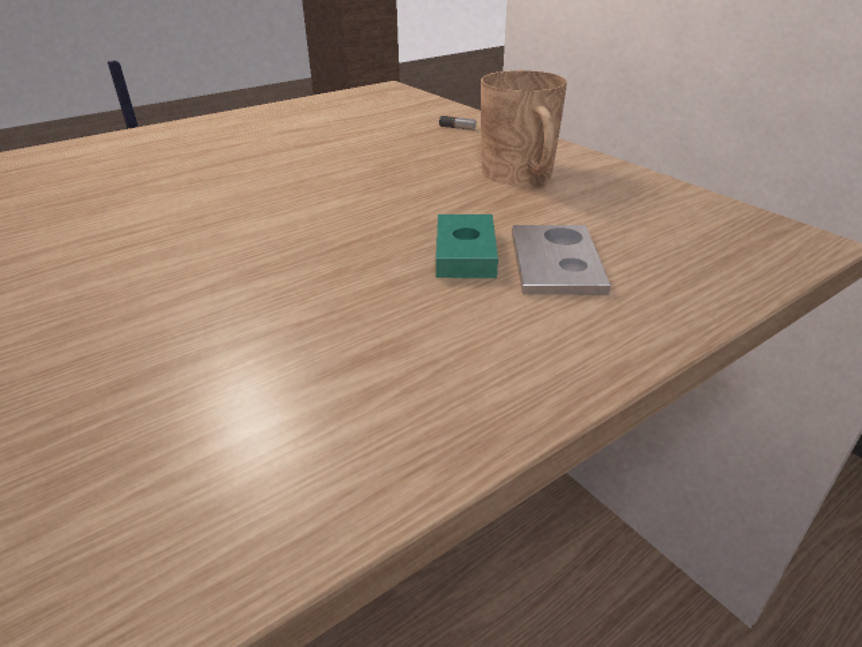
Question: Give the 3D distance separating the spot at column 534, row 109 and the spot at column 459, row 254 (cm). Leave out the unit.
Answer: 21

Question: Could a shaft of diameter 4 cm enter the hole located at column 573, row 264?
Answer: nope

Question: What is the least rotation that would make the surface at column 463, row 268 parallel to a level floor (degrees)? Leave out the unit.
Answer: 90

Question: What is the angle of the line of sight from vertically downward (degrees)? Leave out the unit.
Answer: 55

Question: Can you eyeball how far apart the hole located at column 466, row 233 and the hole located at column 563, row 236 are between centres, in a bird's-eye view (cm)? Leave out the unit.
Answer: 9

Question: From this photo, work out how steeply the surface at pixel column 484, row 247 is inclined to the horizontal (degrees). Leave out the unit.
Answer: 0

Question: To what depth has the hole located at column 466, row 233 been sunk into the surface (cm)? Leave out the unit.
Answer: 1

